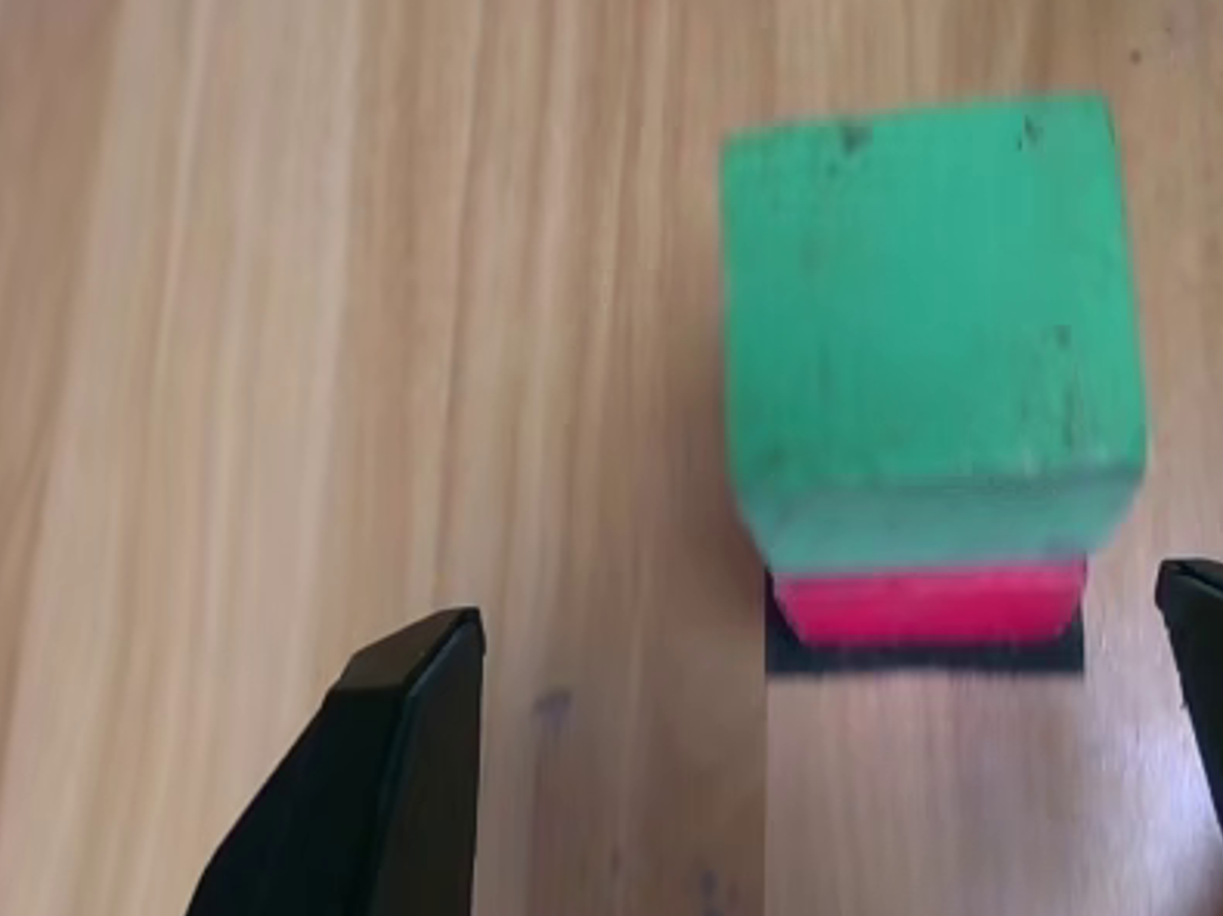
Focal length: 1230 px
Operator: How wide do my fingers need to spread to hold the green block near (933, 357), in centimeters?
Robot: Around 3.9 centimeters, I'd say.
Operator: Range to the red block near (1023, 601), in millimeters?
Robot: 165 millimeters or so.
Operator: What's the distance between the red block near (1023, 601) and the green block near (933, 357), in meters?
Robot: Straight line: 0.056 meters.
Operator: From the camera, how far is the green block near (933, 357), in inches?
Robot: Depth: 4.7 inches.
